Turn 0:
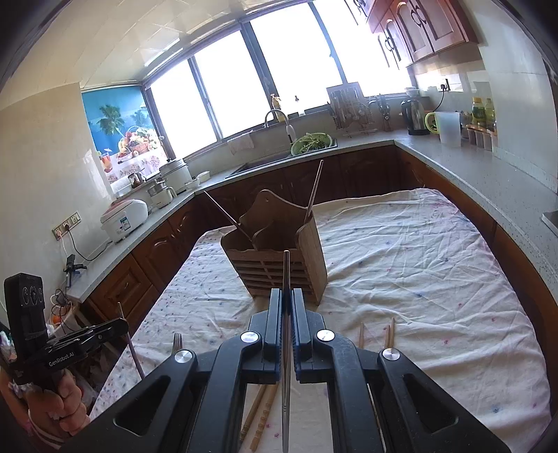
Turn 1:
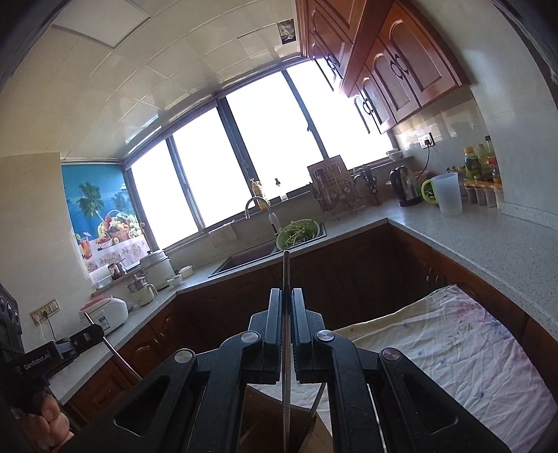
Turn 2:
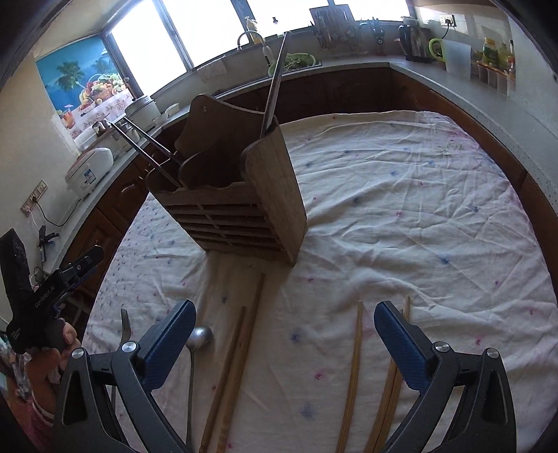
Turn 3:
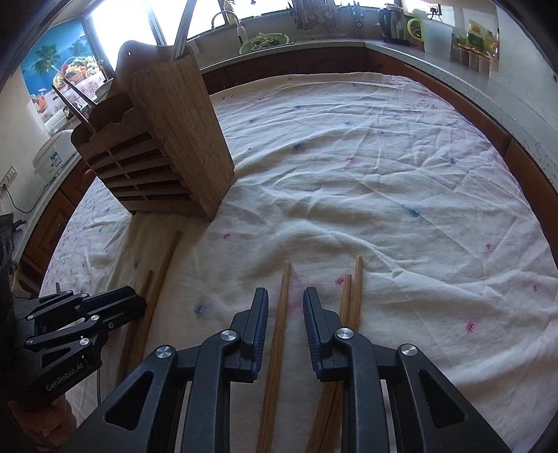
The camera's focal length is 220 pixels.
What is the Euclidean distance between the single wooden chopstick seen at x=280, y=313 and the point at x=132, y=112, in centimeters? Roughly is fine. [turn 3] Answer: I'd say 16 cm.
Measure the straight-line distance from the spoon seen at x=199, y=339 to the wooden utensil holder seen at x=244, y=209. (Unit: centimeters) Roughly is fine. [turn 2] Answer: 15 cm or so.
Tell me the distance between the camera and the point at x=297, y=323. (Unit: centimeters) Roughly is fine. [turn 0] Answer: The camera is 9 cm from the point at x=297, y=323.
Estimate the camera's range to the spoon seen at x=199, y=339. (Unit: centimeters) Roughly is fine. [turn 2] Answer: I'd say 21 cm.
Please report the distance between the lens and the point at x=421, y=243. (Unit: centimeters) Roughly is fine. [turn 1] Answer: 69 cm, roughly.
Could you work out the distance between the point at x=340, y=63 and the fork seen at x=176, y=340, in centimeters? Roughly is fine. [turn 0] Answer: That's roughly 212 cm.
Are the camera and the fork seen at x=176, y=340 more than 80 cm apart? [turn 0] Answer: no
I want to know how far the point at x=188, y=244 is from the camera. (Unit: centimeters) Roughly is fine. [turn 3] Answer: It's 17 cm away.
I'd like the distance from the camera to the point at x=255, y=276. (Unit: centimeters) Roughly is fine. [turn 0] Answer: 37 cm or so.
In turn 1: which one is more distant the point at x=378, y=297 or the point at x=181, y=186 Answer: I'd go with the point at x=181, y=186.
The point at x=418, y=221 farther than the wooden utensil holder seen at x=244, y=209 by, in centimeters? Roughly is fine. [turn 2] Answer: Around 3 cm deeper.
